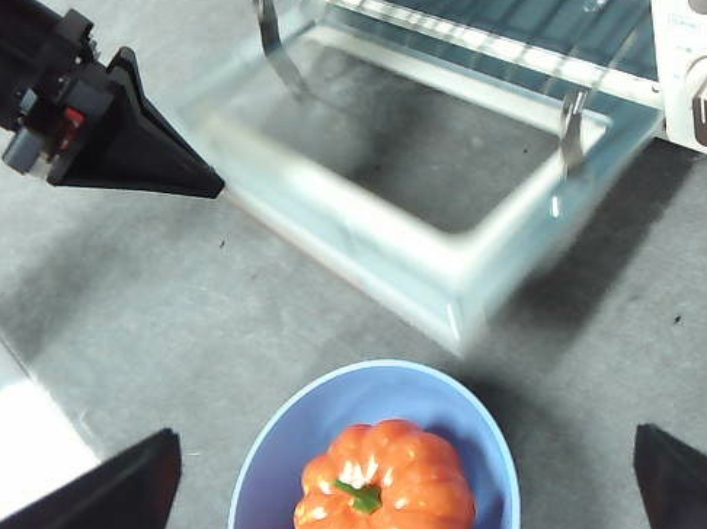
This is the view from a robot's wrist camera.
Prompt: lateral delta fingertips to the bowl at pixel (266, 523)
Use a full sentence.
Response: Seen from the wrist camera, the bowl at pixel (266, 523) is offset from the fingertips by 2.6 in left.

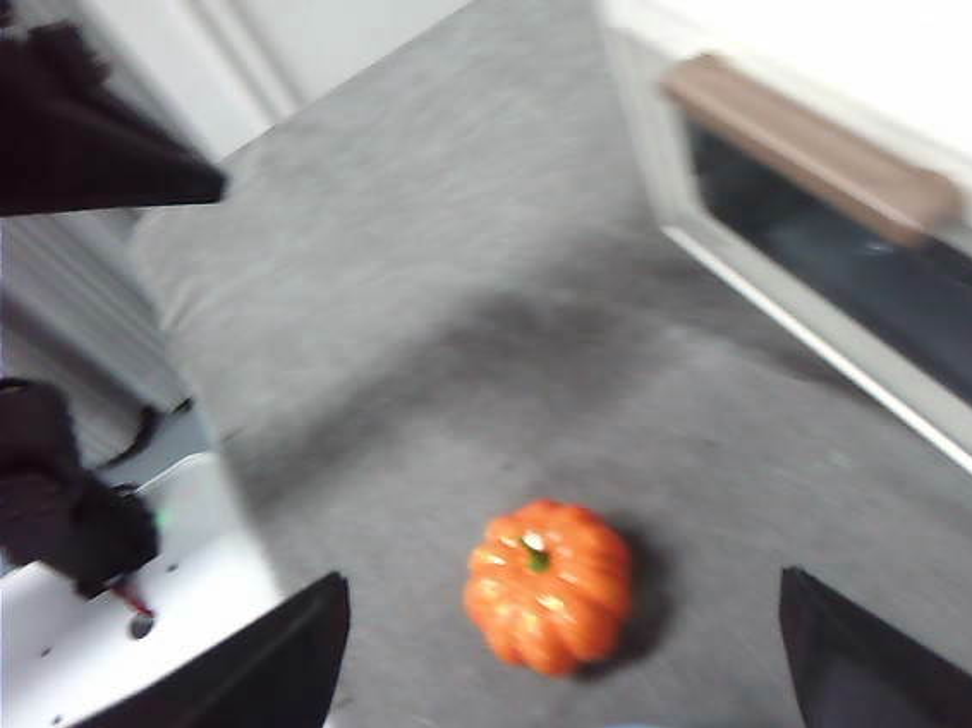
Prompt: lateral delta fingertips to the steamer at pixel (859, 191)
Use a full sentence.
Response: Seen from the wrist camera, the steamer at pixel (859, 191) is offset from the fingertips by 3.8 in right.

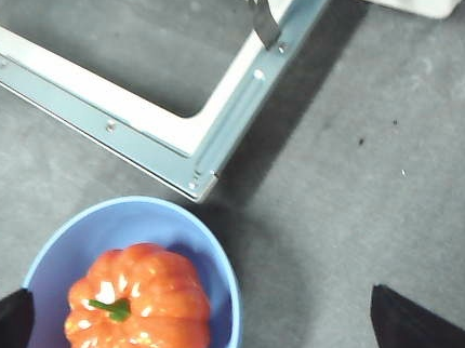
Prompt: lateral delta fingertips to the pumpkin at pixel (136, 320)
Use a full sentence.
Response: Seen from the wrist camera, the pumpkin at pixel (136, 320) is offset from the fingertips by 1.3 in left.

